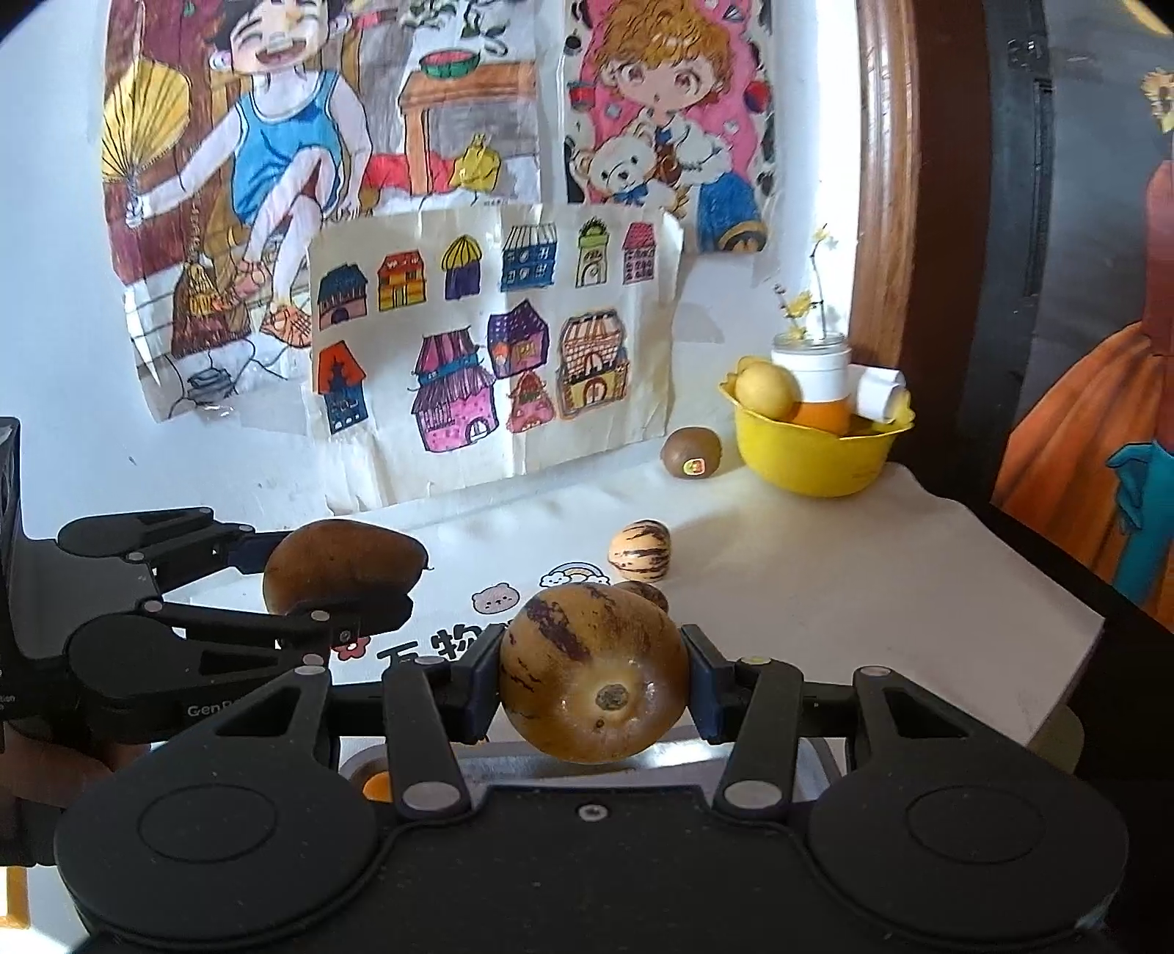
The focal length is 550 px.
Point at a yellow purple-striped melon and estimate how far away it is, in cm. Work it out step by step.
Position in the image: (593, 672)
Edge pixels: (500, 673), (689, 673)
Size in the image = 689 − 500 = 189 px
Real size ≈ 4.1 cm
Depth = focal length × real size ÷ size in the image = 550 × 4.1 ÷ 189 = 11.9 cm
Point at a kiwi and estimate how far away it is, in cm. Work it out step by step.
Position in the image: (692, 456)
Edge pixels: (660, 453), (722, 453)
Size in the image = 722 − 660 = 62 px
Real size ≈ 6.7 cm
Depth = focal length × real size ÷ size in the image = 550 × 6.7 ÷ 62 = 59.4 cm
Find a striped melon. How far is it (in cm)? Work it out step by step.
Position in the image: (640, 552)
Edge pixels: (607, 551), (671, 551)
Size in the image = 671 − 607 = 64 px
Real size ≈ 5.1 cm
Depth = focal length × real size ÷ size in the image = 550 × 5.1 ÷ 64 = 43.8 cm
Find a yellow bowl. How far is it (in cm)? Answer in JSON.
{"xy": [822, 448], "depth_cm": 48.5}
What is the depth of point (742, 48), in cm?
41.6
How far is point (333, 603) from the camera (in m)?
0.193
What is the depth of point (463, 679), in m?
0.100
